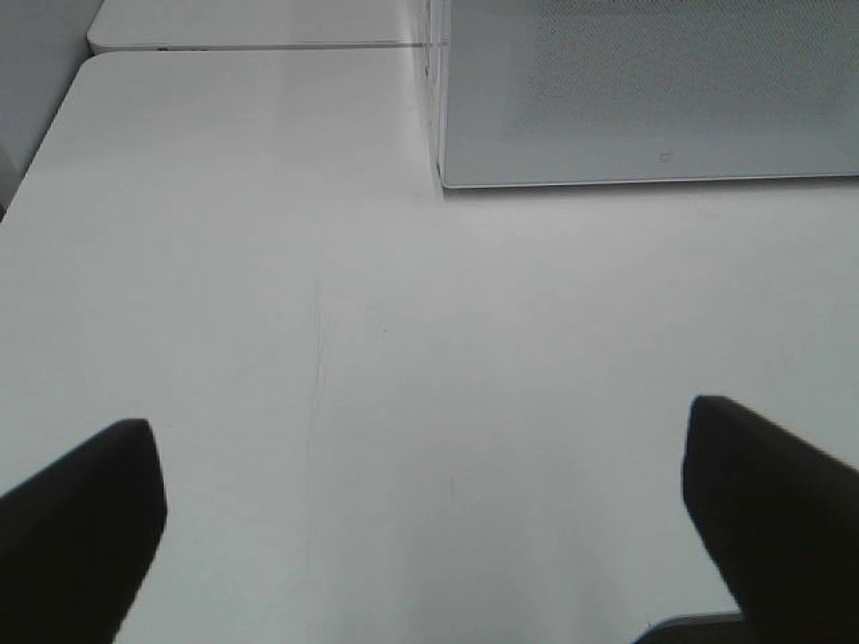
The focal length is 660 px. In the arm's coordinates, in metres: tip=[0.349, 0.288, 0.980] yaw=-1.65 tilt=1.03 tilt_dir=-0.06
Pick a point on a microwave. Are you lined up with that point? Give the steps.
Microwave: at (550, 93)
Where the gripper would land, going straight down: below the image
Gap right in the image ≈ 0.084 m
Gap up in the image ≈ 0.343 m
Image right, in the arm's axes = (cos(yaw), sin(yaw)) = (cos(-1.65), sin(-1.65)) = (-0.079, -0.997)
Image up, in the arm's axes = (-sin(yaw), cos(yaw)) = (0.997, -0.079)
Move = gap right × image right + gap up × image up = 0.084 × (-0.079, -0.997) + 0.343 × (0.997, -0.079) = (0.335, -0.111) m
Goal = tip + move = (0.349, 0.288) + (0.335, -0.111) = (0.684, 0.177) m
Distance to move = √(0.335² + (-0.111)²) = 0.353 m
Lined up (within 0.02 m)? 0.353 ≥ 0.02, so no
